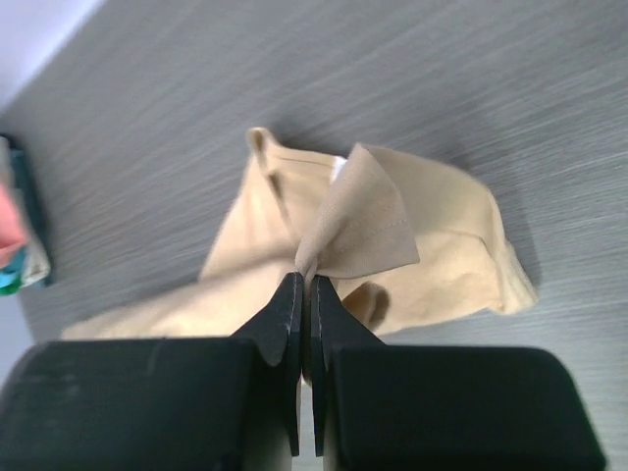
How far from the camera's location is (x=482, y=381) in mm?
33

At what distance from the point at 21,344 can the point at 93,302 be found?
0.293 meters

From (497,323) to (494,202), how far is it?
95 millimetres

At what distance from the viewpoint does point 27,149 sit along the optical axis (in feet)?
1.906

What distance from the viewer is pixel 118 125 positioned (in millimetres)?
459

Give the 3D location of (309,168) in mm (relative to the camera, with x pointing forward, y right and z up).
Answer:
(329, -5, 57)

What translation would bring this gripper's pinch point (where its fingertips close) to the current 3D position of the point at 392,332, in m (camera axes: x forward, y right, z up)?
(0.152, 0.063, -0.058)

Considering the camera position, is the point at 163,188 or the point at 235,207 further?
the point at 163,188

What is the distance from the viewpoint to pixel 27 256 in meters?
0.567

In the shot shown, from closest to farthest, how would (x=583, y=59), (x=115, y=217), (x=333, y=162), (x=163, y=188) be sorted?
(x=583, y=59)
(x=333, y=162)
(x=163, y=188)
(x=115, y=217)

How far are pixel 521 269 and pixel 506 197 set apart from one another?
0.050 meters

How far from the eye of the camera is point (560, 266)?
0.255 m

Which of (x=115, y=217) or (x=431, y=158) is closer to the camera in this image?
(x=431, y=158)

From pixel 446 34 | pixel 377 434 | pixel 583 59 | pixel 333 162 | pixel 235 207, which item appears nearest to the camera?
pixel 377 434

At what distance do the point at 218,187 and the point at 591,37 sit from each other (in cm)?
32.1

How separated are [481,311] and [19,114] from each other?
685 mm

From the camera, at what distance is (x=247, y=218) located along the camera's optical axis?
37.5cm

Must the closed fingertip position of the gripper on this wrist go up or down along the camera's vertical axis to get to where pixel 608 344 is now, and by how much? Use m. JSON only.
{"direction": "down", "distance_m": 0.054}

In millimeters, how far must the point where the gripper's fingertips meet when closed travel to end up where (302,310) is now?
46

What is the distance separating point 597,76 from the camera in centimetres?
22.6

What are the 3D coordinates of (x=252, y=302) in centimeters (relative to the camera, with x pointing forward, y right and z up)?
(35.4, -5.8, -6.2)

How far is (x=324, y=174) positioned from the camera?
0.327m

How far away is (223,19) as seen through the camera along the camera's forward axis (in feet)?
1.157

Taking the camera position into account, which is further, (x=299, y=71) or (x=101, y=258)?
(x=101, y=258)

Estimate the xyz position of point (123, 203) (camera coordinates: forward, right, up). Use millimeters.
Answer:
(485, -244, 40)

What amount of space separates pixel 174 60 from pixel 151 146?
0.099 meters

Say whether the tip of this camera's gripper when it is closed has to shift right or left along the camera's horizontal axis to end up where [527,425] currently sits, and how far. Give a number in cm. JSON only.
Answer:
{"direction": "right", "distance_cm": 2.0}
